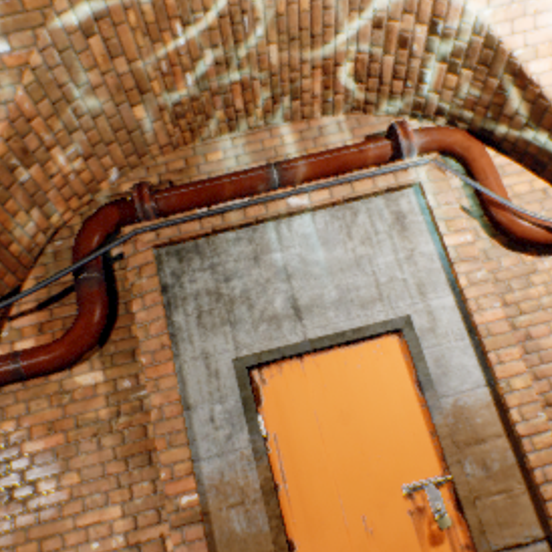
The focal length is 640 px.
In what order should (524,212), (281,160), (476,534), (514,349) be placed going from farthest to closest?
(281,160), (524,212), (514,349), (476,534)

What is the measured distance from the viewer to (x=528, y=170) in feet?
16.2

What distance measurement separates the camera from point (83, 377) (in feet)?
14.7

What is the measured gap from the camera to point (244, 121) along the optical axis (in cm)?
512

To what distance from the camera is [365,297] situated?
14.8 feet

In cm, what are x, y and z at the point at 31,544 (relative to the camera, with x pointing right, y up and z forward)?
(-154, -170, 405)

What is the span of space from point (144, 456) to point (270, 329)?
1.19 meters

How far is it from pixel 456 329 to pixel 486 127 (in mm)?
1622

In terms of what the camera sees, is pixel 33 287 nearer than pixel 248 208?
Yes

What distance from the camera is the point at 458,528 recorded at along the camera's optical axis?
3878 mm

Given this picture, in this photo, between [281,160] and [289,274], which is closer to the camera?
[289,274]

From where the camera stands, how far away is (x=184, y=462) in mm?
4034

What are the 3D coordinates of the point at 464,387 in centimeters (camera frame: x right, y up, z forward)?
(124, -74, 420)

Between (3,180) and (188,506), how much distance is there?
2.38 m

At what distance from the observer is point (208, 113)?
493 centimetres

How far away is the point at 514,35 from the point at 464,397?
2360 millimetres

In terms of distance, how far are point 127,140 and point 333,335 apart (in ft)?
6.89

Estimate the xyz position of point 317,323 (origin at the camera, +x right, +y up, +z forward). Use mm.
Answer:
(287, -333, 4444)

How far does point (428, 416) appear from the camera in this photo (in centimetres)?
416

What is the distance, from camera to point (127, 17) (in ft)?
12.9

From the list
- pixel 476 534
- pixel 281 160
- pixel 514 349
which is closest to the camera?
pixel 476 534

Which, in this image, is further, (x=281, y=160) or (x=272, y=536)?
(x=281, y=160)

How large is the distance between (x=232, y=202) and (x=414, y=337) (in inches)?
64.5
